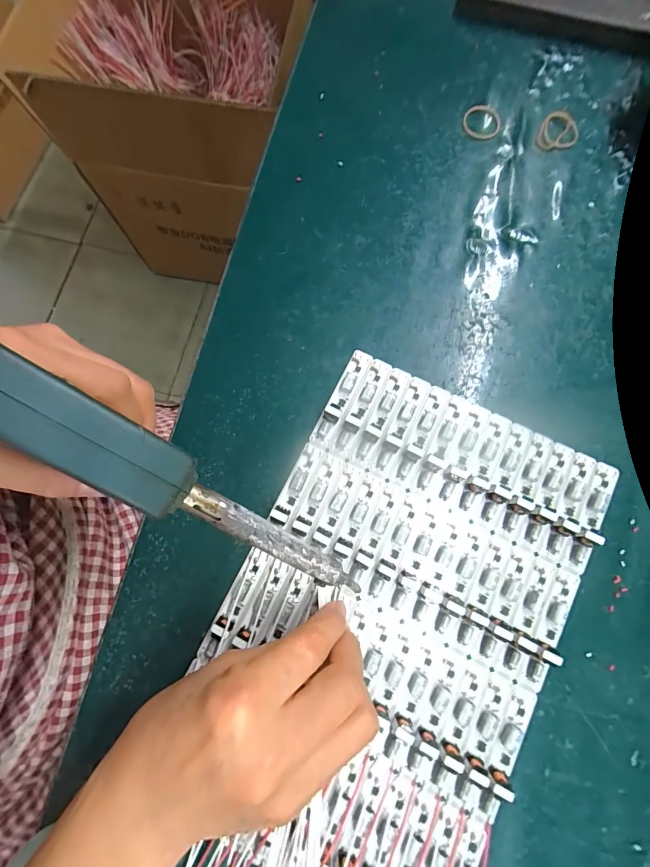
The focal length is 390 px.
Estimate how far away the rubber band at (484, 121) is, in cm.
31.3
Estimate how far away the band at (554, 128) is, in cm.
31.2
